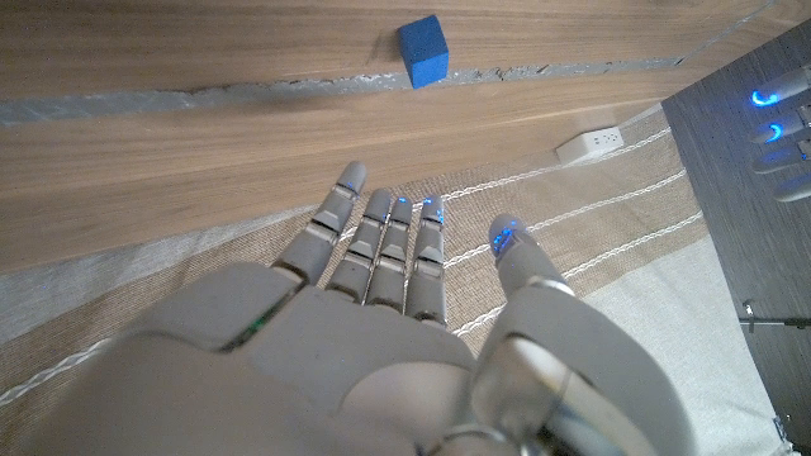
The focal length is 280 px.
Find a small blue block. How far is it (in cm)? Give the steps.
Position in the image: (423, 46)
Opposite edges: (403, 59), (446, 44)
Span in the image = sqrt((446 - 403)**2 + (59 - 44)**2) = 46 px
True span ~ 2.7 cm
Depth = focal length * true span / span in the image = 280 * 2.7 / 46 = 16.4 cm
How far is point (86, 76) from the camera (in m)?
0.14
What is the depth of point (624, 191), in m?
0.63
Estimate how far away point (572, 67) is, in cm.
29.9
